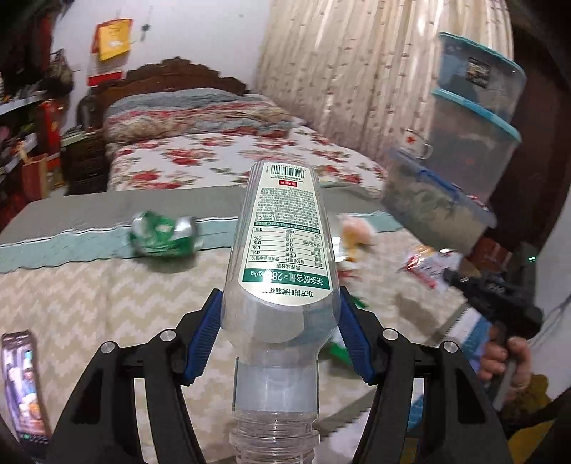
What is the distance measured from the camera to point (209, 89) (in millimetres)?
1677

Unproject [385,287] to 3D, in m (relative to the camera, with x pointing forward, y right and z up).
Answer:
(0.352, 0.187, -0.084)

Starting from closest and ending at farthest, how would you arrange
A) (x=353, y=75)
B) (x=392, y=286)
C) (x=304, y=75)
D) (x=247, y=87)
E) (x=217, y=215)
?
(x=392, y=286), (x=217, y=215), (x=353, y=75), (x=304, y=75), (x=247, y=87)

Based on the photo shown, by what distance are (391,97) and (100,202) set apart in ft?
5.130

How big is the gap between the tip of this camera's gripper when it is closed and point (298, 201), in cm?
6.1

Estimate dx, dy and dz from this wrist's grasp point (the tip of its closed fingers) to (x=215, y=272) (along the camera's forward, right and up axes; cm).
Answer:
(16.7, -9.1, -1.0)

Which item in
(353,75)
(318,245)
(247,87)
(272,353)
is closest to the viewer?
(272,353)

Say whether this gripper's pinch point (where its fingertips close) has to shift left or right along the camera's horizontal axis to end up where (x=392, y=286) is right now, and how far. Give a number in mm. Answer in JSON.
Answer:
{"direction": "right", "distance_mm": 205}

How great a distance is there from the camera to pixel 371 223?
1.812 ft

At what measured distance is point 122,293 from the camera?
222 mm

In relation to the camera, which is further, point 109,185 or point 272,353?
point 109,185

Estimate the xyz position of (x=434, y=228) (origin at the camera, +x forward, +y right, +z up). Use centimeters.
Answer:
(60.2, 51.8, 4.1)

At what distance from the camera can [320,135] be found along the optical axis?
1613 mm

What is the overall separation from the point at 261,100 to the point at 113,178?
169.2 centimetres

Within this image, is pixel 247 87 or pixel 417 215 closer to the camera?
pixel 417 215

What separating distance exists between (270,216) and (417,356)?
0.337 ft

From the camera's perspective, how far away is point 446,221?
1.831 ft

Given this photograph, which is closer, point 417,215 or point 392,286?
point 392,286

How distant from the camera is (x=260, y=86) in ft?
6.488

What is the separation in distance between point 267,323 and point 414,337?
12.07 inches

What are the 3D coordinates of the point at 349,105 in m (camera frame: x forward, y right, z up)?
(1.326, 0.509, 0.990)

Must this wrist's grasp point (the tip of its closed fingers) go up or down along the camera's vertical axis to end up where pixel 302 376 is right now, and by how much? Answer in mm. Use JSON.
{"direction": "down", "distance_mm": 29}

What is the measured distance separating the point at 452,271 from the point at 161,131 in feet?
4.640

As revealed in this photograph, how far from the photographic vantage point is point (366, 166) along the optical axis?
1.235 metres

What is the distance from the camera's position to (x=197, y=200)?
452mm

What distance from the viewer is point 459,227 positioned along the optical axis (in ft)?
1.734

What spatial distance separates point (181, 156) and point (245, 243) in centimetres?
93.2
